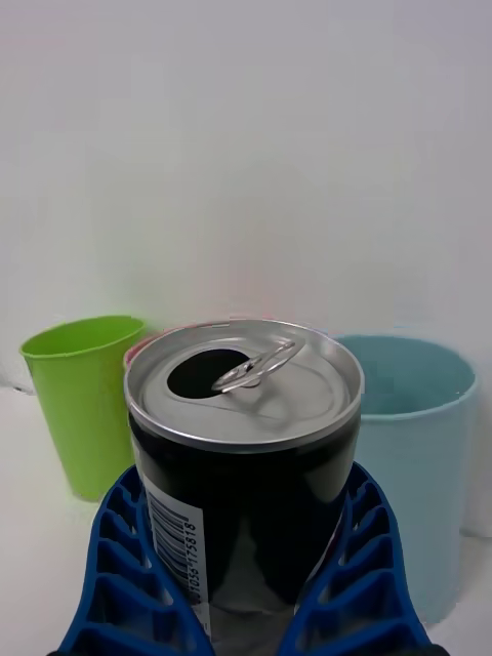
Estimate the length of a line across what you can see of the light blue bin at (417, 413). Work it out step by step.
Physical size ≈ 24.7 cm
Opposite edges: (403, 338), (446, 613)
Size in the image = √((446 − 403)² + (613 − 338)²) = 278 px
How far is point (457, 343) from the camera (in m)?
0.379
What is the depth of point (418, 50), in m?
0.327
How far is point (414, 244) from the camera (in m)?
0.374
